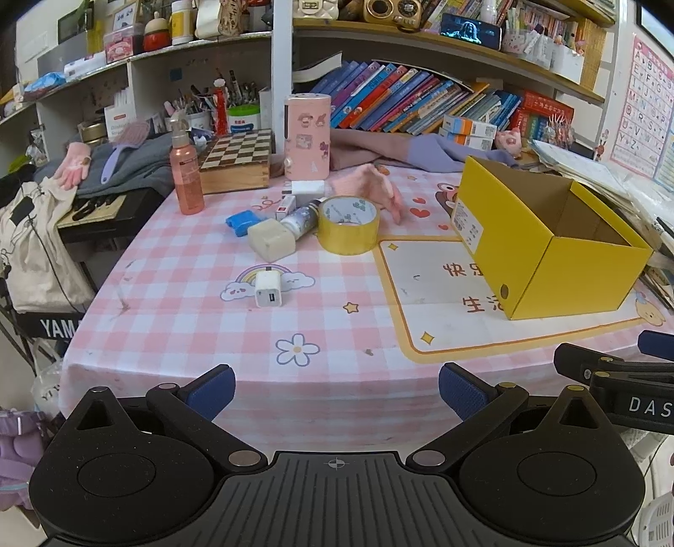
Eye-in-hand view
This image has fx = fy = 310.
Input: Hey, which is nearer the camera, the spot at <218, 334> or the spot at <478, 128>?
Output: the spot at <218, 334>
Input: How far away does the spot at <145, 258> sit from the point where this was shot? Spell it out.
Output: three hundred seventy-eight millimetres
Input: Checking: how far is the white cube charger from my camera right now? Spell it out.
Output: three hundred twelve millimetres
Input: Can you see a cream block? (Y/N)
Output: Y
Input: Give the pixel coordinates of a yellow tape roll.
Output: <348, 224>
